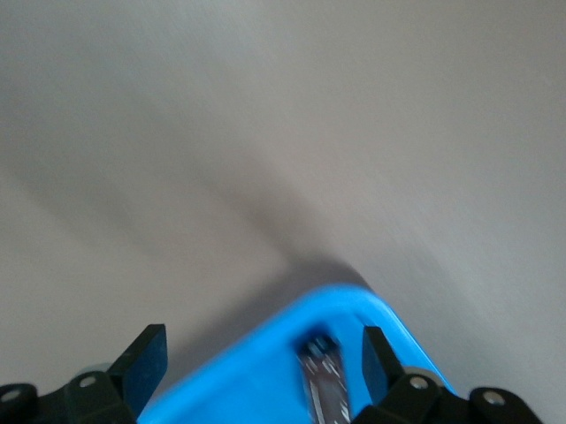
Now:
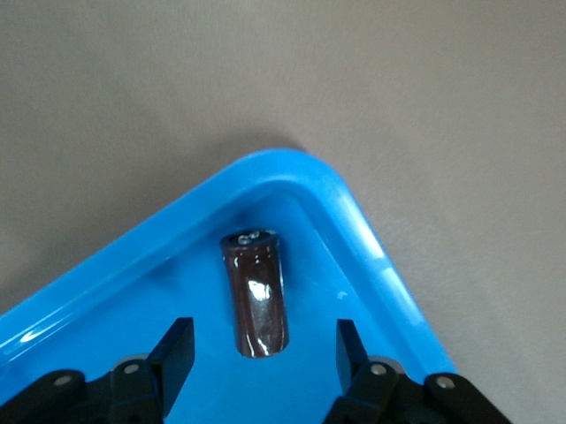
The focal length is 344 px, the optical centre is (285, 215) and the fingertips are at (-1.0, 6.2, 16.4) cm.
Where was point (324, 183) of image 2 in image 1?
[372, 305]
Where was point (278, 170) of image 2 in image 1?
[337, 300]
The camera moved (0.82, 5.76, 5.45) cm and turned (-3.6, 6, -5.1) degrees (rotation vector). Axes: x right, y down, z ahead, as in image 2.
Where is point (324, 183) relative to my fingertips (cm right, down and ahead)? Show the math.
In image 1: (372, 305)
Lens distortion: small
Corrected for the turn = (372, 305) rotated by (3.6, -6, 5.1) degrees = (327, 286)
Shift in y = 286 - 183 = 103 px
Pixels from centre = 286 - 215 = 71 px
Depth = (focal length * move down - pixels from centre * move ahead) / shift = (344 * 5.76 - 71 * 5.45) / 103 = (1981.44 - 386.95) / 103 = 1594.49 / 103 = 15.5 cm
Right of the camera = (x - centre x) * depth / focal length = (324 - 285) * 15.5 / 344 = 1.8 cm
Down from the camera = (y - centre y) * depth / focal length = (183 - 215) * 15.5 / 344 = -1.4 cm
From the fingertips = (right, down, depth) - fingertips = (1.8, -1.4, 15.5) - (-1.0, 6.2, 16.4) = (2.8, -7.6, -0.9) cm
Between the fingers? no
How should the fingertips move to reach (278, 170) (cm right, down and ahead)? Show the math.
In image 1: (337, 300)
Lens distortion: small
Corrected for the turn = (337, 300) rotated by (3.6, -6, 5.1) degrees = (294, 279)
Shift in y = 279 - 170 = 109 px
Pixels from centre = 279 - 215 = 64 px
Depth = (focal length * move down - pixels from centre * move ahead) / shift = (344 * 5.76 - 64 * 5.45) / 109 = (1981.44 - 348.8) / 109 = 1632.64 / 109 = 15.0 cm
Right of the camera = (x - centre x) * depth / focal length = (278 - 285) * 15.0 / 344 = -0.3 cm
Down from the camera = (y - centre y) * depth / focal length = (170 - 215) * 15.0 / 344 = -2.0 cm
From the fingertips = (right, down, depth) - fingertips = (-0.3, -2.0, 15.0) - (-1.0, 6.2, 16.4) = (0.7, -8.2, -1.4) cm
Between the fingers? no
